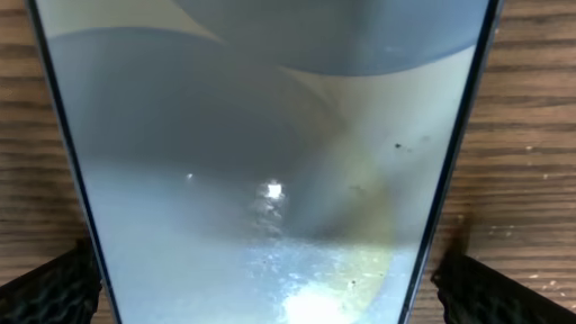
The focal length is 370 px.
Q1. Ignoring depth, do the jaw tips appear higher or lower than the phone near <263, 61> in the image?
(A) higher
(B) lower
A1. B

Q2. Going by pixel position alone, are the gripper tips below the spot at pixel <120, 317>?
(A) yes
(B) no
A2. B

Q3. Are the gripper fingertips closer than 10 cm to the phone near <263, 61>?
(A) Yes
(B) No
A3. A

